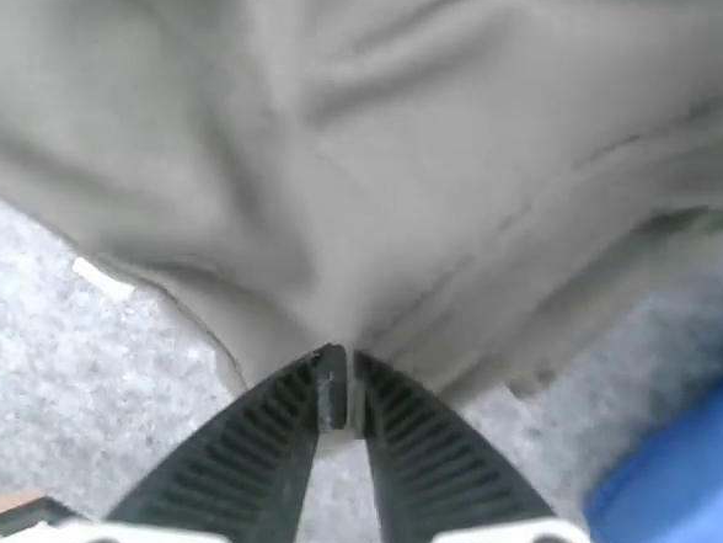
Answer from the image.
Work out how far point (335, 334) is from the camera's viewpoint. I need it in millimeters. The camera is separated from point (335, 334) by 157 millimeters.
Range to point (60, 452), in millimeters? The z-distance from the camera to point (60, 452) is 170 millimeters.
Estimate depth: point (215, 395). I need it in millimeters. Relative to the camera, point (215, 395) sits at a depth of 165 millimeters.
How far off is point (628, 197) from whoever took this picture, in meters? Point (628, 197) appears at a camera distance of 0.149 meters.
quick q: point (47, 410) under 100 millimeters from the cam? No
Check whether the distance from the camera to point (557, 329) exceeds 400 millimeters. No
